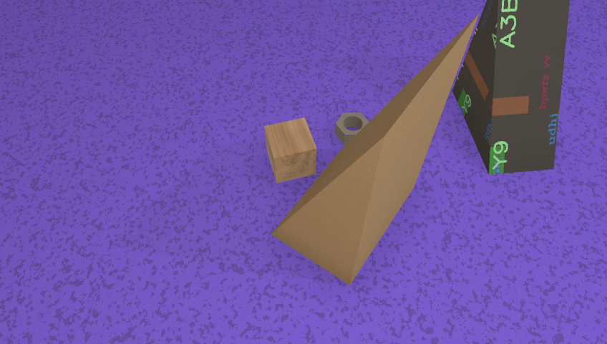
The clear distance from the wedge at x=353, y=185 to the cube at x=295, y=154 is 0.4 centimetres.
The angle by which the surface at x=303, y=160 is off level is 90 deg.
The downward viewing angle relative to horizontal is 54 deg.
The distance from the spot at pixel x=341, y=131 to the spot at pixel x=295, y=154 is 7.3 centimetres.
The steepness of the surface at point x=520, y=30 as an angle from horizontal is 51 deg.
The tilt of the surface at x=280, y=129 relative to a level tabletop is 0 deg.
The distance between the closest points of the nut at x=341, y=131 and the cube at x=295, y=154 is 3.6 centimetres.
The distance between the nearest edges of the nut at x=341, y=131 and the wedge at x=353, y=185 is 0.7 centimetres.
